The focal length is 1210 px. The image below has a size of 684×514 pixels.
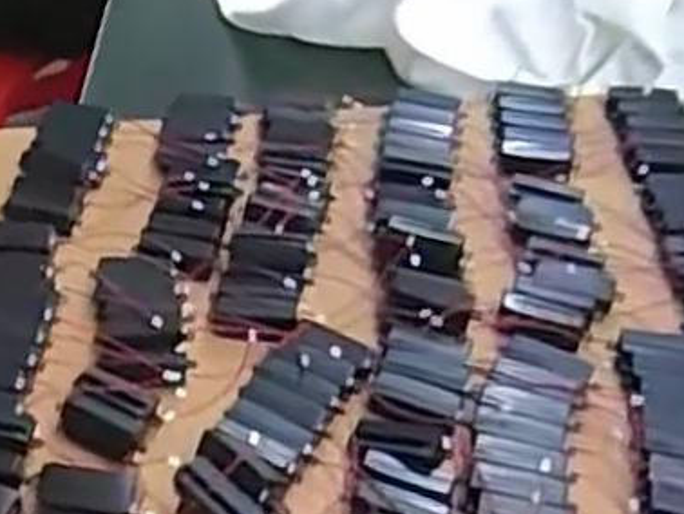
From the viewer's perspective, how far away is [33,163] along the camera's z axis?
0.464 metres

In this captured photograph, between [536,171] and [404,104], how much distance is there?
63 mm

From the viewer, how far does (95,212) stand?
1.511ft

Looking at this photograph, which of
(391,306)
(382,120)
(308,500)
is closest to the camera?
(308,500)

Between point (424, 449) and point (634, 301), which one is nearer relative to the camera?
point (424, 449)

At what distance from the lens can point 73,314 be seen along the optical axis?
1.343 ft

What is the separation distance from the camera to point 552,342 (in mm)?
413

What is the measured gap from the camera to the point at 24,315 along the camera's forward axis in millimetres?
409

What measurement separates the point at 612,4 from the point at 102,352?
27.5 cm

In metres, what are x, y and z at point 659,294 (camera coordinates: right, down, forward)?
(0.109, 0.012, 0.440)

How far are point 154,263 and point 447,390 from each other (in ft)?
0.364

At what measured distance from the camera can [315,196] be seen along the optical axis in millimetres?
457

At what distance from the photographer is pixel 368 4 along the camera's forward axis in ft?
1.734

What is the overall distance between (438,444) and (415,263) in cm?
7.2

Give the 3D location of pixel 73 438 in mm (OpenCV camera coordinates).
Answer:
(-83, 56, 371)

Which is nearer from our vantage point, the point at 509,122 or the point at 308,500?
the point at 308,500

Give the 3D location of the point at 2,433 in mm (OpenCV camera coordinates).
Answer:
(-104, 54, 365)

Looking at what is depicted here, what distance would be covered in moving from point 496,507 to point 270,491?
0.065 m

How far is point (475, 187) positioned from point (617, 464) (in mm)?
130

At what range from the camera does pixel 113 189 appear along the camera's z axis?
467 millimetres

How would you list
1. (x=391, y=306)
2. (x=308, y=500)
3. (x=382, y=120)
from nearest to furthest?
(x=308, y=500)
(x=391, y=306)
(x=382, y=120)

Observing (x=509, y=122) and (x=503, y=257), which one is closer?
(x=503, y=257)

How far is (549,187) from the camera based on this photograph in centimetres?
47.4
